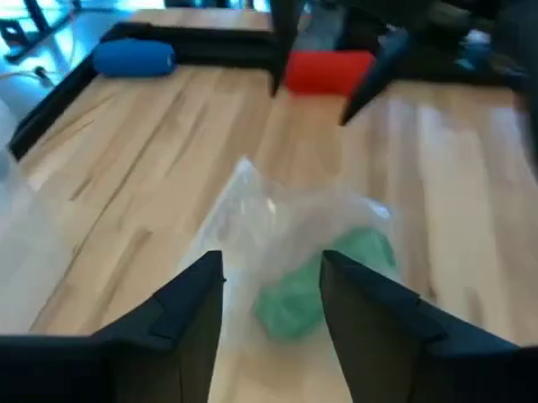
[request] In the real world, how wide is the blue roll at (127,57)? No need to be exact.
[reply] 49mm
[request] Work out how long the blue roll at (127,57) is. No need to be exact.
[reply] 118mm
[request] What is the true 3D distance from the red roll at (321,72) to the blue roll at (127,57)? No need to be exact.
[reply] 265mm
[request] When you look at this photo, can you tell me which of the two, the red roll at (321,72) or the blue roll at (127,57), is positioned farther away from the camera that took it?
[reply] the blue roll
